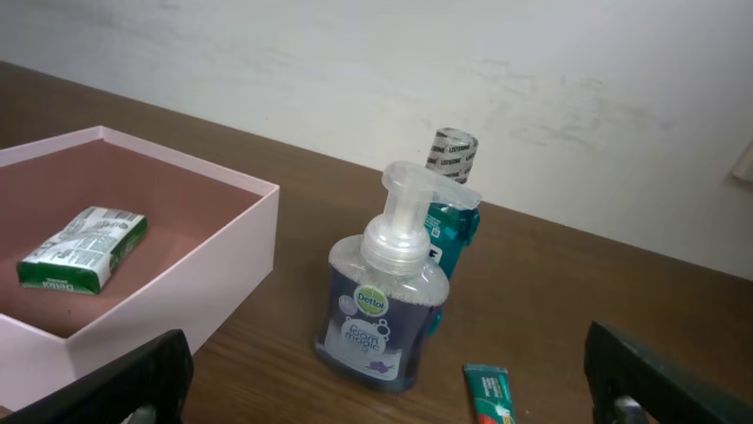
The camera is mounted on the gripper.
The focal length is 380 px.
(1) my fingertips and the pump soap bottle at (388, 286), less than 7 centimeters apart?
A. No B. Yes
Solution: A.
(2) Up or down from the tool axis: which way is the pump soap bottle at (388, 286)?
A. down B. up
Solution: A.
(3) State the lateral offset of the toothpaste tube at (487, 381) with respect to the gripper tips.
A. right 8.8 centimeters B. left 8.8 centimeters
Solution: A.
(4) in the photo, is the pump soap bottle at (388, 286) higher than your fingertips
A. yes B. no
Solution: A.
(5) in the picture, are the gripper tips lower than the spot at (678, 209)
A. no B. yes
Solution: B.
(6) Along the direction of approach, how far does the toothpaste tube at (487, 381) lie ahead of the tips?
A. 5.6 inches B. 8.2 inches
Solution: A.
